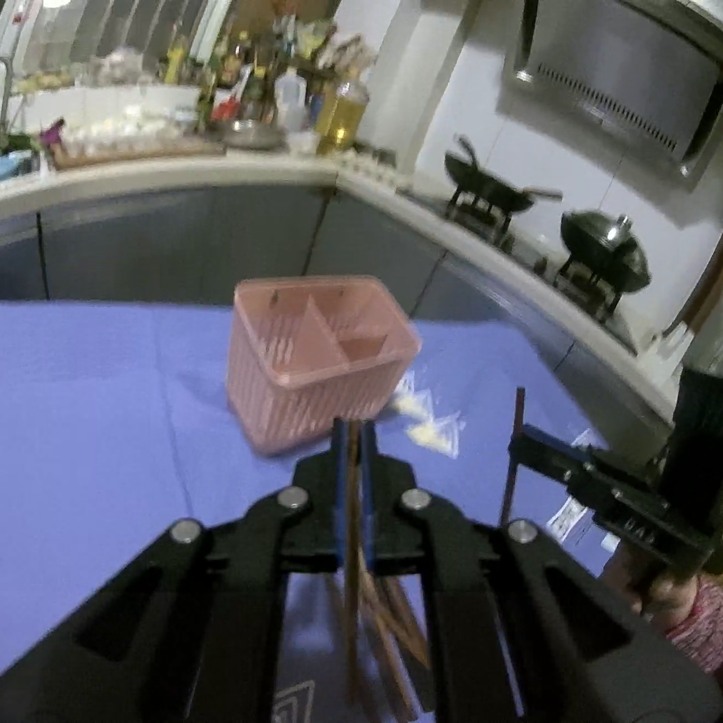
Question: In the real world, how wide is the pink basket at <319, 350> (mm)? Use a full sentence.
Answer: The true width of the pink basket at <319, 350> is 167 millimeters.

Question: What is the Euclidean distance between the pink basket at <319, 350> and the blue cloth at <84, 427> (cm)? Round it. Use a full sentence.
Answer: The straight-line distance between the pink basket at <319, 350> and the blue cloth at <84, 427> is 23 centimeters.

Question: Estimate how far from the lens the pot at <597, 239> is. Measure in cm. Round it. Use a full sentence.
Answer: The range from the camera to the pot at <597, 239> is 63 centimeters.

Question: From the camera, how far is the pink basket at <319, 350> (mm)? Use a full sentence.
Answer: The pink basket at <319, 350> has a depth from the camera of 316 millimeters.

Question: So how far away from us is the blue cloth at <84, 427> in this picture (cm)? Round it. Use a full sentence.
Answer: From the viewpoint of this photo, the blue cloth at <84, 427> is 23 centimeters away.

